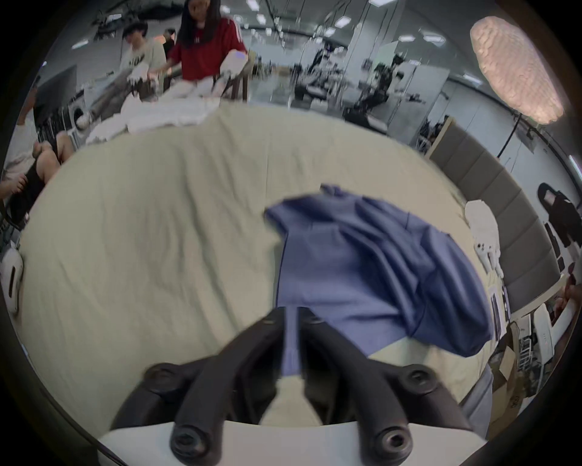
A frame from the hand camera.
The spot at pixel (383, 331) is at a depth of 21 centimetres.
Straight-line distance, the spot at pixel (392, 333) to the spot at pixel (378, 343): 3 centimetres.
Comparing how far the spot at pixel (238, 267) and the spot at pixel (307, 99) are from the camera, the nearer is the spot at pixel (238, 267).
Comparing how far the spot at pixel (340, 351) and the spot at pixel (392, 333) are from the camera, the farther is the spot at pixel (392, 333).
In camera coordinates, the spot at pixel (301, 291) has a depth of 23 centimetres.
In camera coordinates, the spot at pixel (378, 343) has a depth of 20 centimetres.
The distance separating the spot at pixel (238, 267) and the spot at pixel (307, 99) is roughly 389 centimetres.
